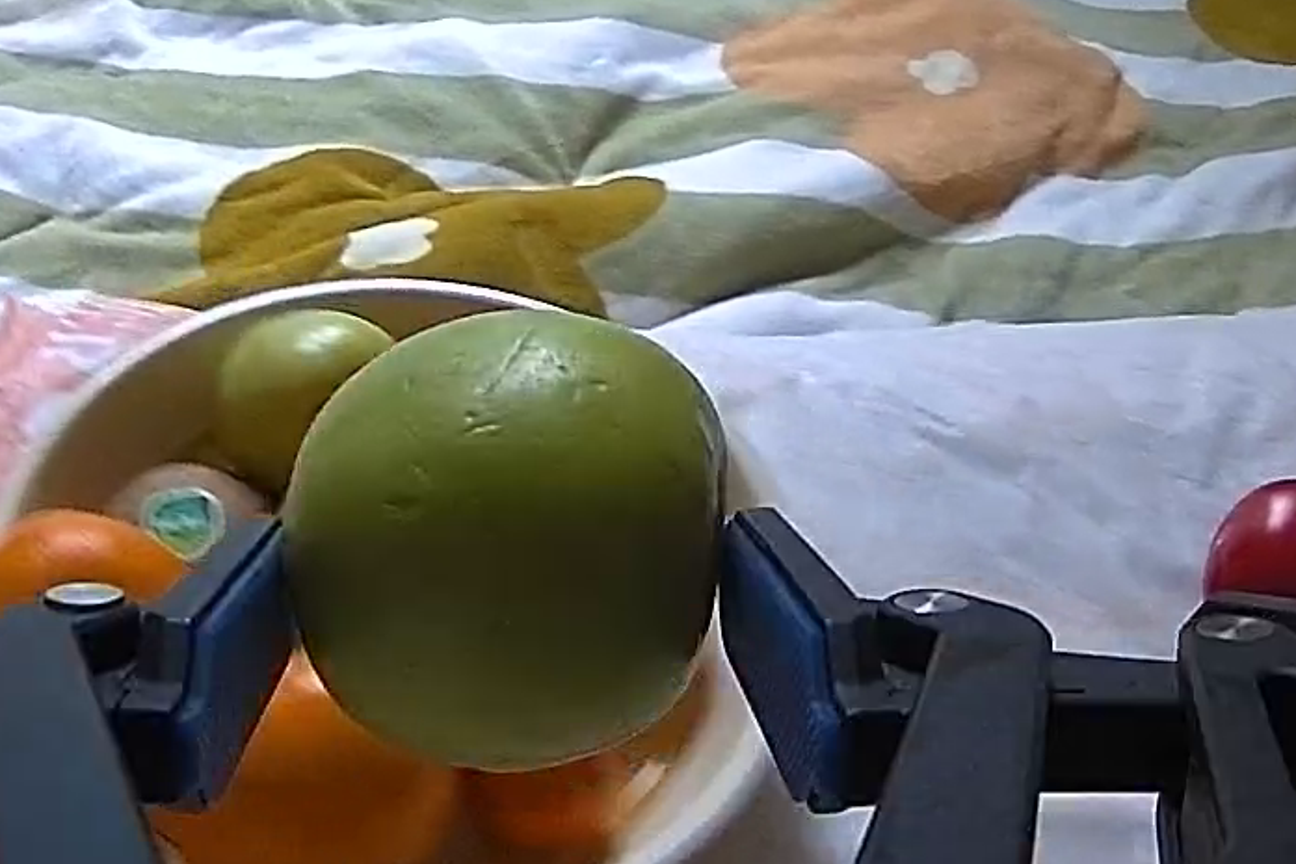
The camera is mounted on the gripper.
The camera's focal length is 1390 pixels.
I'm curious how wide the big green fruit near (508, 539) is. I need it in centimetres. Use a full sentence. The big green fruit near (508, 539) is roughly 4.3 centimetres across.
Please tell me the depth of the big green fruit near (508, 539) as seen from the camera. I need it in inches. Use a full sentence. The camera sees the big green fruit near (508, 539) at a depth of 5.0 inches.
